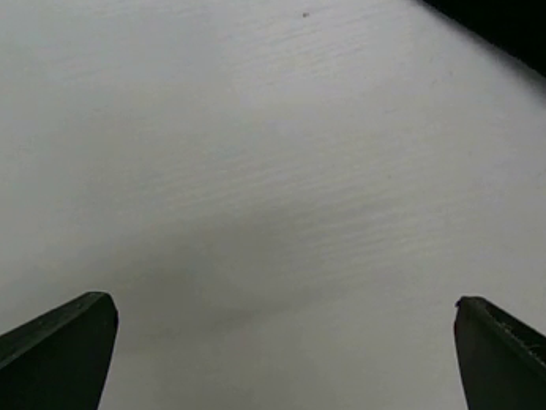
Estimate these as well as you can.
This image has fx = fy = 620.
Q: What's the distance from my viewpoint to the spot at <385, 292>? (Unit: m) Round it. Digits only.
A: 0.32
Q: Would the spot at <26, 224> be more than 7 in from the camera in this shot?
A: Yep.
